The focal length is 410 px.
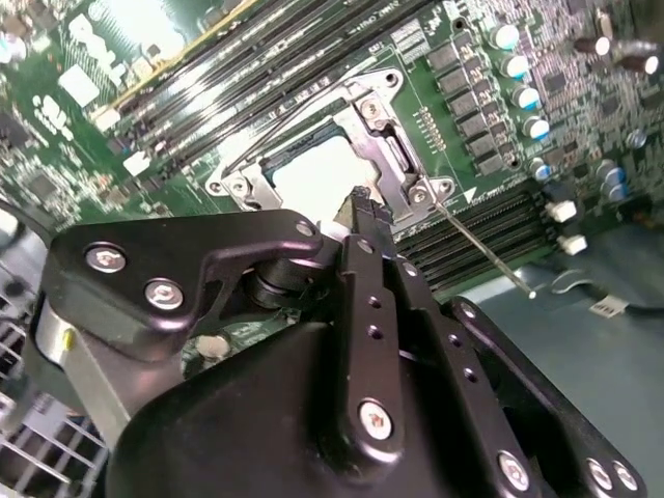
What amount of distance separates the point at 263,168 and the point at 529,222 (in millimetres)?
131

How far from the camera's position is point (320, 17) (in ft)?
0.52

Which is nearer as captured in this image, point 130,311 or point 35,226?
point 130,311

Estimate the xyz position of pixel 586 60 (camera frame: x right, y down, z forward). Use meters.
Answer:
(0.104, -0.075, 0.164)

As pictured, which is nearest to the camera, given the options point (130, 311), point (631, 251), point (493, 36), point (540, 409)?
point (130, 311)

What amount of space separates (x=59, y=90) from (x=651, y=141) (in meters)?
0.26

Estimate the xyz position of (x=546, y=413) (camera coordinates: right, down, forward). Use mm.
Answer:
(48, 37, 91)

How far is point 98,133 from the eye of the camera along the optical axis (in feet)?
0.61

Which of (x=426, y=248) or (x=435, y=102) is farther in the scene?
(x=426, y=248)

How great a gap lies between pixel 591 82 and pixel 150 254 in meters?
0.18

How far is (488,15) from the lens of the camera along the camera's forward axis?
157mm

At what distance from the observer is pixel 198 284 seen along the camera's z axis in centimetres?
7.6

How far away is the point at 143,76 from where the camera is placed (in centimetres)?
17.2

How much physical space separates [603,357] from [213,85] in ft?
0.64

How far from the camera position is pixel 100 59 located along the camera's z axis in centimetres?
16.9

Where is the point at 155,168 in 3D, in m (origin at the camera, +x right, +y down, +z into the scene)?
(-0.077, -0.034, 0.180)

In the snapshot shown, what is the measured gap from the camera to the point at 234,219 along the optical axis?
0.330 feet

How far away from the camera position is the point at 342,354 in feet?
0.24

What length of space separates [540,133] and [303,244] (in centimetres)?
12.5

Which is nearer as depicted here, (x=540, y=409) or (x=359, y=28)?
(x=540, y=409)

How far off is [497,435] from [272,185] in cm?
14.6

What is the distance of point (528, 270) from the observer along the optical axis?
0.22 metres

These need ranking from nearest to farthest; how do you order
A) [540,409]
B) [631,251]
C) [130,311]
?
[130,311] < [540,409] < [631,251]
